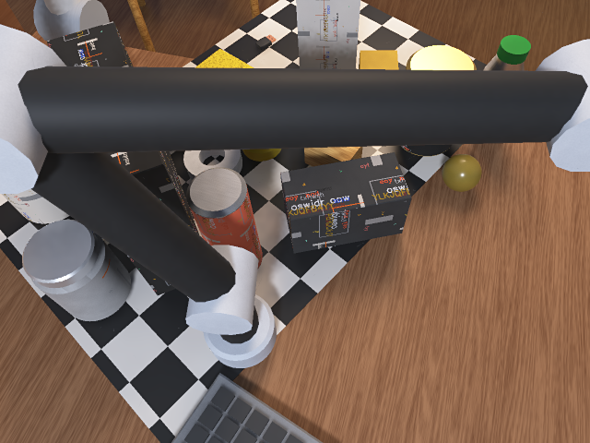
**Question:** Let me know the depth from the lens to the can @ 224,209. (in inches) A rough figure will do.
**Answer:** about 16 inches

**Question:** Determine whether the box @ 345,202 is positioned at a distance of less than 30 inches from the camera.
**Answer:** yes

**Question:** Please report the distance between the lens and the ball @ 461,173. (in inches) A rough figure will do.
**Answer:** about 21 inches

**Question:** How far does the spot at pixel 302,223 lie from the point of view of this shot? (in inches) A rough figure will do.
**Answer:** about 19 inches

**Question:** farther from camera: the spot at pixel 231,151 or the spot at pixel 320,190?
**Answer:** the spot at pixel 231,151

